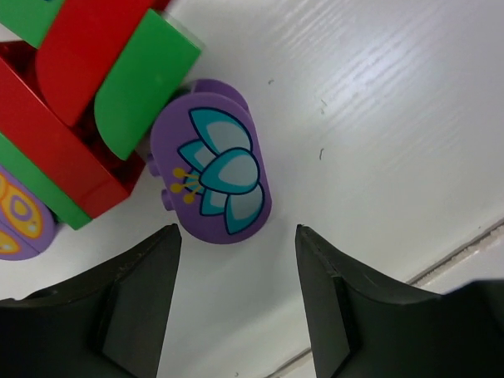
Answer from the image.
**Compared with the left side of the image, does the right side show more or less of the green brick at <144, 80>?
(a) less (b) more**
(a)

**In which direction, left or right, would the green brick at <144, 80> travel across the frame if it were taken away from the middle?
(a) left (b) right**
(a)

